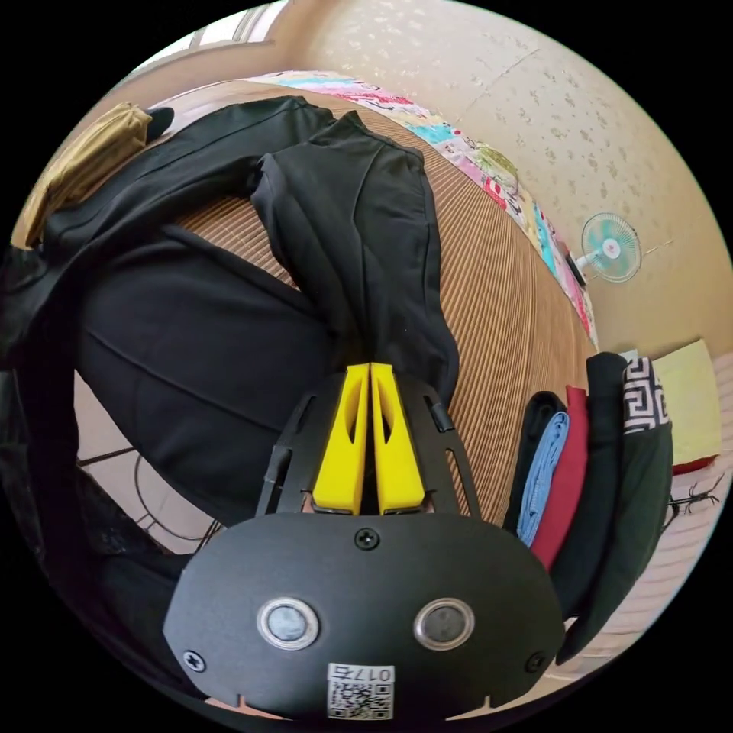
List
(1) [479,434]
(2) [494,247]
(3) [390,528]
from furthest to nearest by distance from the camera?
(2) [494,247], (1) [479,434], (3) [390,528]

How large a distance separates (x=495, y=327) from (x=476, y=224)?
272mm

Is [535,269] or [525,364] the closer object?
[525,364]

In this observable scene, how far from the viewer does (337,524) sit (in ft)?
0.154

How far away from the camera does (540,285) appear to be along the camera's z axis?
1.501 feet

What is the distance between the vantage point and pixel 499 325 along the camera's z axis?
1.011 ft

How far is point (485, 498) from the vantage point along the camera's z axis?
23.7cm

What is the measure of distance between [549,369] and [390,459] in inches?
20.00

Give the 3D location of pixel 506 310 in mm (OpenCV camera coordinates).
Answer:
(254, -116, 328)

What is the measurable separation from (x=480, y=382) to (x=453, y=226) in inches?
11.66

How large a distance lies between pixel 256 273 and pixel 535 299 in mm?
585

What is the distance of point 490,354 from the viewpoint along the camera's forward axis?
28.2 centimetres

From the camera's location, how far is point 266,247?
7.14 inches

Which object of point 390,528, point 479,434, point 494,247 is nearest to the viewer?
point 390,528

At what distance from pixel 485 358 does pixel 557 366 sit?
1.071 ft

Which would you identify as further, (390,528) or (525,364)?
(525,364)

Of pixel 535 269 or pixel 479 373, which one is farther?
pixel 535 269

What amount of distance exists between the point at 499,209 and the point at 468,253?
0.426 metres

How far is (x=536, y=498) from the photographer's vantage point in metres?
0.215

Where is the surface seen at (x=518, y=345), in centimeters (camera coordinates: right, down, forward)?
(28.1, -5.3, 33.3)

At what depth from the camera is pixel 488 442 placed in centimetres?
25.2

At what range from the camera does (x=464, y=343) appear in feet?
0.864

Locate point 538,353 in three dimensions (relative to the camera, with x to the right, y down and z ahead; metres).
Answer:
(0.364, -0.045, 0.363)
